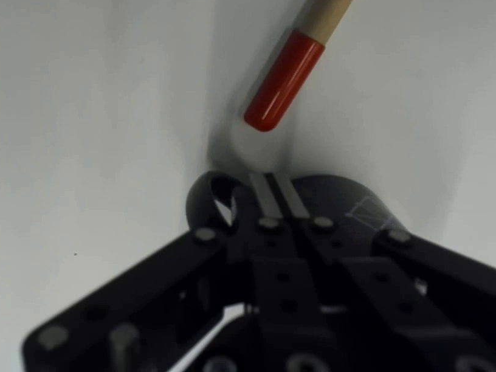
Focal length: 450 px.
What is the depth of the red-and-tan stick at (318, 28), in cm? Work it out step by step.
True size ≈ 1.4 cm
Edge pixels: (303, 19), (330, 36)
Size in the image = √((330 − 303)² + (36 − 19)²) = 32 px
Distance from the camera = focal length × true size ÷ size in the image = 450 × 1.4 ÷ 32 = 19.7 cm
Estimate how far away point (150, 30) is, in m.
0.222
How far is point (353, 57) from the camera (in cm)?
21.6
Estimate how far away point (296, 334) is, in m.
0.079
